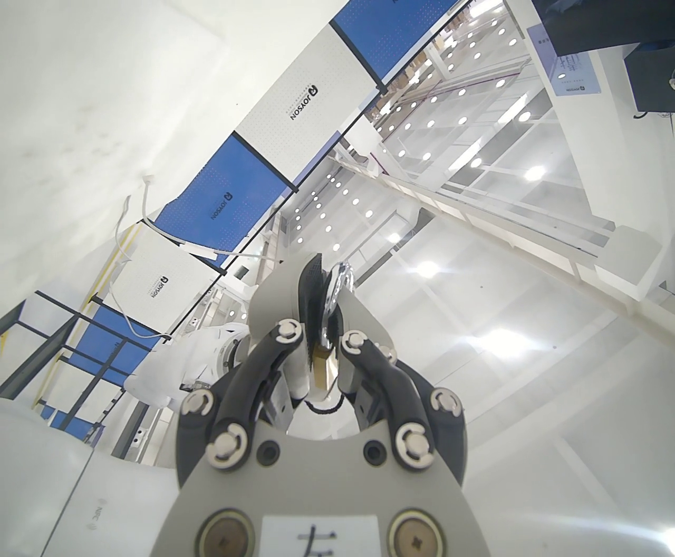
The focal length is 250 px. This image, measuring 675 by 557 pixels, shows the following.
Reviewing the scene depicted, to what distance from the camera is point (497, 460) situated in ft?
16.478

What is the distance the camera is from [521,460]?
4.738 meters

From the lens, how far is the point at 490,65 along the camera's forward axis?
966.4 centimetres

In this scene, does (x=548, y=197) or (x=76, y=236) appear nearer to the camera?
(x=76, y=236)

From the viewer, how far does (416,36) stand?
233.5 centimetres

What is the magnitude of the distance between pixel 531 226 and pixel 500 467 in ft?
19.360

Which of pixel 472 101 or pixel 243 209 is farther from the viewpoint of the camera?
pixel 472 101

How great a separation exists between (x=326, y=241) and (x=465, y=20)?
11.795m

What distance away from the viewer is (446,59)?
36.802ft

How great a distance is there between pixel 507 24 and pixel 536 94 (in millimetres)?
4229

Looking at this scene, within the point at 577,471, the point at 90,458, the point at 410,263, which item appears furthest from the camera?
the point at 410,263

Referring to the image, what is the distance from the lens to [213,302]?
11.106 metres

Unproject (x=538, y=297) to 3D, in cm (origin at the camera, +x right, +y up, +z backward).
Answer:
(517.0, -45.9, -598.3)

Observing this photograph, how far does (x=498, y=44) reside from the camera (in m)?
9.694

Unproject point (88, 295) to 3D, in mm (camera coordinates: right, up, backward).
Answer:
(-3320, -237, -3321)

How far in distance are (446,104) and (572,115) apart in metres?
10.952

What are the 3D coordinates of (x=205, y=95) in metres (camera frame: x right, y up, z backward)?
(-0.133, 0.199, -0.264)

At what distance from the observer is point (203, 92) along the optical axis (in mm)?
253

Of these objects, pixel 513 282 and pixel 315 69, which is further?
pixel 513 282

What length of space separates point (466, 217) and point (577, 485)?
22.293 feet

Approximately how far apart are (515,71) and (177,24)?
13.647m

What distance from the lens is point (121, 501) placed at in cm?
32.7

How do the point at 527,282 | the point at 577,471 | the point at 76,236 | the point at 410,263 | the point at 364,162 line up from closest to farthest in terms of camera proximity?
the point at 76,236 → the point at 577,471 → the point at 527,282 → the point at 410,263 → the point at 364,162
